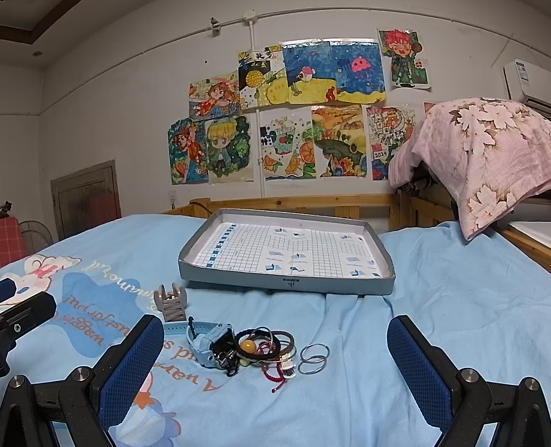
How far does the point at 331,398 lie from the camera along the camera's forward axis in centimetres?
18.3

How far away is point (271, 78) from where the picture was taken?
4.044 ft

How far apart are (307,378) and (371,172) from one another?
3.868ft

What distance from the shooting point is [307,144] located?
4.174 ft

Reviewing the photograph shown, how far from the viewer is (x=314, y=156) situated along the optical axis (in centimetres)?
127.7

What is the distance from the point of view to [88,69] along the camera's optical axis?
56.24 inches

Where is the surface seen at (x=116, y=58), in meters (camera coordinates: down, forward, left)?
(-1.202, 1.367, 1.112)

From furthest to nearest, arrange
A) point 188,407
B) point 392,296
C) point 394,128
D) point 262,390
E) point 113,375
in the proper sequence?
point 394,128 → point 392,296 → point 262,390 → point 188,407 → point 113,375

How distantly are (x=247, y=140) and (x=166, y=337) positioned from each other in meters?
1.181

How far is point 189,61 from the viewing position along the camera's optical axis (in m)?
1.291

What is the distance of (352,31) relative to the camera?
3.578ft

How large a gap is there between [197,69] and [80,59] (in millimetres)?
1263

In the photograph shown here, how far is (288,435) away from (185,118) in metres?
1.520

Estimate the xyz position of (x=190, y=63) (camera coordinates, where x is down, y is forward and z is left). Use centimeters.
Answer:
(-94.1, 129.3, 48.6)

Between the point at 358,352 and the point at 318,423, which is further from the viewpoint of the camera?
the point at 358,352

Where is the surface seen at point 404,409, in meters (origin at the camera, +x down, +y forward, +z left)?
(0.151, 0.160, -0.107)

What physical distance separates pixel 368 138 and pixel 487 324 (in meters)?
1.152

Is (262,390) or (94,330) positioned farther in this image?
(94,330)

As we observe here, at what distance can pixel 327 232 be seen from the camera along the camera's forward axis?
0.577 m

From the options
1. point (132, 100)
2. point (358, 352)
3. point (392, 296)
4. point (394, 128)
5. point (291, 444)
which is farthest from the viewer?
point (132, 100)

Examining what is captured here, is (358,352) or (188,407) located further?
(358,352)

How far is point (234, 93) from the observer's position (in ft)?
4.218

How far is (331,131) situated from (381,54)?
1.714 ft
